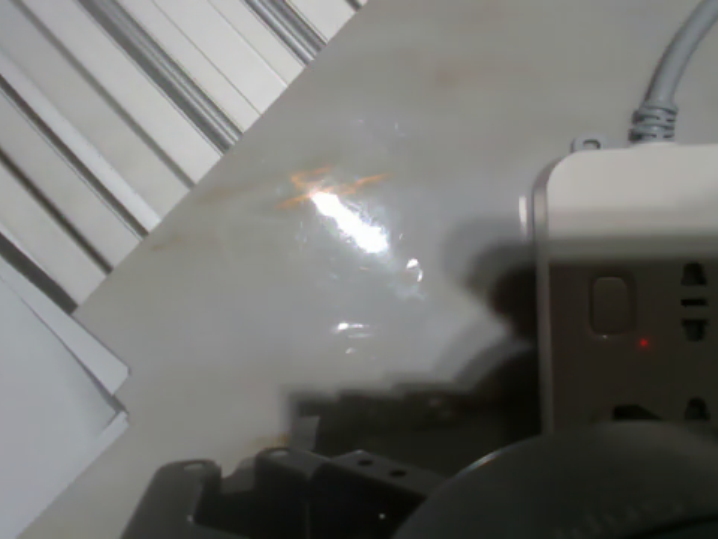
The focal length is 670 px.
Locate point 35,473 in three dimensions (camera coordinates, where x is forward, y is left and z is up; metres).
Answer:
(0.260, 0.125, -0.079)

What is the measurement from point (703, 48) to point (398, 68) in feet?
0.349

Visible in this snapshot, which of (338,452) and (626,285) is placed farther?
(338,452)

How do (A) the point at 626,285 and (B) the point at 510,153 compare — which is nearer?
(A) the point at 626,285

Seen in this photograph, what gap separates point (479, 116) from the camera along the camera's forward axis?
9.72 inches

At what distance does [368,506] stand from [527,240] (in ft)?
0.486

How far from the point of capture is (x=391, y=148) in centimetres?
24.9

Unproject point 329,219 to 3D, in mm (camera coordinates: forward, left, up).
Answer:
(251, 11, 19)

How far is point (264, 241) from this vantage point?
0.253m

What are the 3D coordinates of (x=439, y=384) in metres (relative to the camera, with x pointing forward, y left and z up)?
(0.249, -0.029, -0.042)

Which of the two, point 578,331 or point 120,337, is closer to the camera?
point 578,331

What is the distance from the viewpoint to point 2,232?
261mm

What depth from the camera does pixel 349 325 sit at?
0.251 metres

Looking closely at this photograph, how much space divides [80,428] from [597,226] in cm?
20.1

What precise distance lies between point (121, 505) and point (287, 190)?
0.136 metres

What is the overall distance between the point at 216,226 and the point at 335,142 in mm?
55

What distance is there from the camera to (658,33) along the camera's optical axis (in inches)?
9.49

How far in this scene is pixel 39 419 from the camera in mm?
259

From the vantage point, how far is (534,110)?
24.5 centimetres

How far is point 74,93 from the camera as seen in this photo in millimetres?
258
